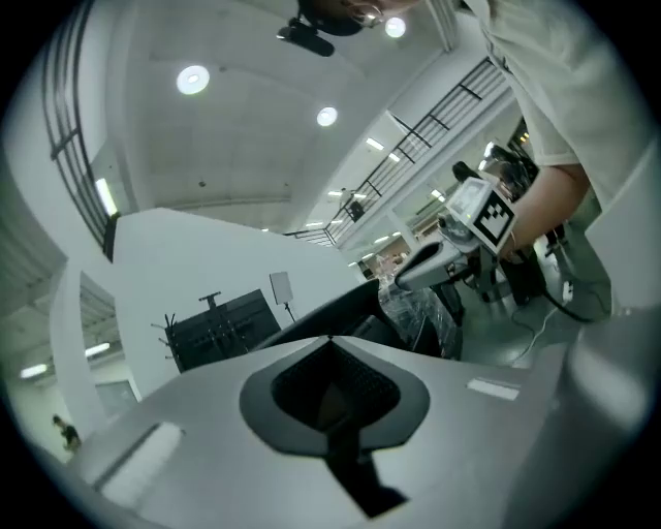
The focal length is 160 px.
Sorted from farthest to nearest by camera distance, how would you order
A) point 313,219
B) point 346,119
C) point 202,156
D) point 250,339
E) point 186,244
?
1. point 313,219
2. point 346,119
3. point 202,156
4. point 186,244
5. point 250,339

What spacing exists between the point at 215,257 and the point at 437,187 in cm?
614.7

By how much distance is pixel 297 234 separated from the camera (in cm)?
523.9

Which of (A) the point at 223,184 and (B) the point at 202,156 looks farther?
(A) the point at 223,184

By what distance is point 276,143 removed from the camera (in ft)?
13.39

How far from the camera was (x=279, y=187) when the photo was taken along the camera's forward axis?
18.934 feet

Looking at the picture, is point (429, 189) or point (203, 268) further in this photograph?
point (429, 189)

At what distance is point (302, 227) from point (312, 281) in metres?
5.45

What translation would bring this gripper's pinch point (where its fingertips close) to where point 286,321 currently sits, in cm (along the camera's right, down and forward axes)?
(-54.1, 71.1, 168.6)

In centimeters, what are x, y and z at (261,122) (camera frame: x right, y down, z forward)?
(-189.7, -382.7, 327.3)

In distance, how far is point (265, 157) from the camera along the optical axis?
4.34m

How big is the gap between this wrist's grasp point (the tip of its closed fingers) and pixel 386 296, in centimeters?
107.6

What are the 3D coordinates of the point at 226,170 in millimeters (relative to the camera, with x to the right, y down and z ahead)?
(-3241, -2789, 3959)

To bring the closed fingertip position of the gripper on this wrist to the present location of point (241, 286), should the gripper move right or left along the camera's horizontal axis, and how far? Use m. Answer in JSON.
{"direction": "left", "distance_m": 1.164}

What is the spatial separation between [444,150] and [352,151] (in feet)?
9.26

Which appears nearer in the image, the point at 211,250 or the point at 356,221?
the point at 211,250

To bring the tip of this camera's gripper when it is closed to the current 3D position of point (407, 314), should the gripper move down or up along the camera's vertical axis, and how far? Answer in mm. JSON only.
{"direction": "down", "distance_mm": 364}

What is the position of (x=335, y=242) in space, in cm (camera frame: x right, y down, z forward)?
(19.6, -67.5, 594.4)

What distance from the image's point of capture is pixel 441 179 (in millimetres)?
3840

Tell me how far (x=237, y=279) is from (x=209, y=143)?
409.9 centimetres

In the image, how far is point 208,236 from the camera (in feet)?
6.27

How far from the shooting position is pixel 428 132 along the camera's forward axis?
3036 millimetres

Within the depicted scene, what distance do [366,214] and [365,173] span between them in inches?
143.72

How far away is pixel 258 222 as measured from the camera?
661.0 cm

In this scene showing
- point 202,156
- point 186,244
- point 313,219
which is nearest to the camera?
point 186,244

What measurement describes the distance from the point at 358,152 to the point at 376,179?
89.26 inches

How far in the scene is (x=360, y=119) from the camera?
3.67 metres
